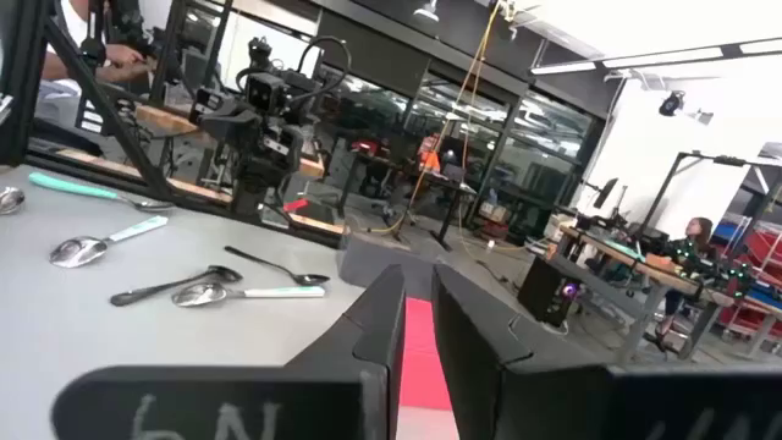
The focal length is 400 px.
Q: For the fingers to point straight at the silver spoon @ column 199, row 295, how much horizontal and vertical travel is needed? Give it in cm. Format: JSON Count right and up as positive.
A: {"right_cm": -22.9, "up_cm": -19.2}
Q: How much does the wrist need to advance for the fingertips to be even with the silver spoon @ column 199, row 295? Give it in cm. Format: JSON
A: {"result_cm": 29.9}
